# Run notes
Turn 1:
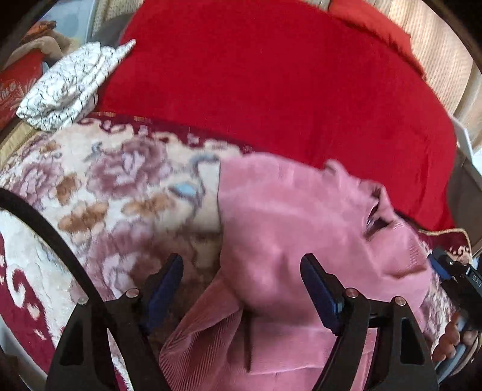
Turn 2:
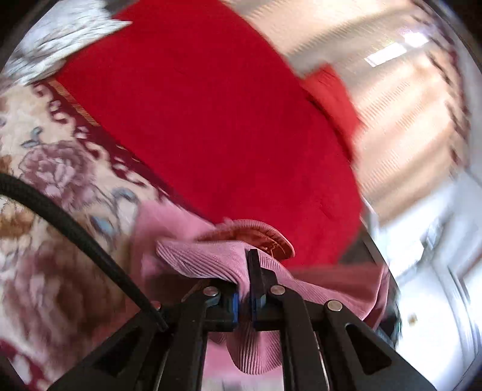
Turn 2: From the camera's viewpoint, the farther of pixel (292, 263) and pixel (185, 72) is pixel (292, 263).
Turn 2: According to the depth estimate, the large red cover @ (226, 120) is 42.2 cm from the camera.
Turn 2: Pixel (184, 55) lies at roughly 33.1 cm from the camera.
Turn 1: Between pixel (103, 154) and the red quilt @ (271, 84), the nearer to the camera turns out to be pixel (103, 154).
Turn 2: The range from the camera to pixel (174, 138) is 36.9 cm.
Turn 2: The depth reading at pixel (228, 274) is 8.7 cm.
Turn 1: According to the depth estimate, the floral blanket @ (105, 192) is 18.1 cm from the camera.
